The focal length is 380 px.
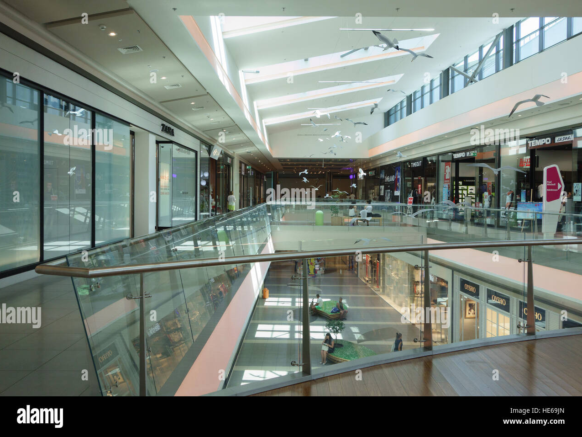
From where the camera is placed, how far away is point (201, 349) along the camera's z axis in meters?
2.89

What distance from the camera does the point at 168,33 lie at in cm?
608

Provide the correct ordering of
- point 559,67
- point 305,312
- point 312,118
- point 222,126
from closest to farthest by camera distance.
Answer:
1. point 305,312
2. point 559,67
3. point 222,126
4. point 312,118

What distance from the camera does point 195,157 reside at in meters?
15.3

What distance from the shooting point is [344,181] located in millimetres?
47849

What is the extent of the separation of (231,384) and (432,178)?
20.3 metres

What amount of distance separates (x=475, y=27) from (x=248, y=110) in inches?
331

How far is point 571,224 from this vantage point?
309 inches

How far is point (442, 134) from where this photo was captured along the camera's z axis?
17.3 meters

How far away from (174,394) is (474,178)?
57.7 feet

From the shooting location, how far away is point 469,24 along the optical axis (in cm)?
1263

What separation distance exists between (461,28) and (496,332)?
1259cm

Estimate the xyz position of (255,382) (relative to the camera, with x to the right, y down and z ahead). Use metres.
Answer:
(-0.21, 0.96, 2.23)

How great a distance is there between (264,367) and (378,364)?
777 mm

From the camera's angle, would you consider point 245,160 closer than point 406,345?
No

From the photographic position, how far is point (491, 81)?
13435mm

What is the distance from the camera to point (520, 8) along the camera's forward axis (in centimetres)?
600

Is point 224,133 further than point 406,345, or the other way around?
point 224,133

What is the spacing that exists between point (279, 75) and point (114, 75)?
717cm

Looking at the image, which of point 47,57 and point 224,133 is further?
point 224,133

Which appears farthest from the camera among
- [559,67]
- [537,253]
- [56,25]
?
[559,67]

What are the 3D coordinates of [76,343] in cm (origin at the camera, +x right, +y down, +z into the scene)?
(-202, 117, 356)

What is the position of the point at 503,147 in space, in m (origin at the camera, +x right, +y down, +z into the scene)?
(8.05, -2.67, 14.37)
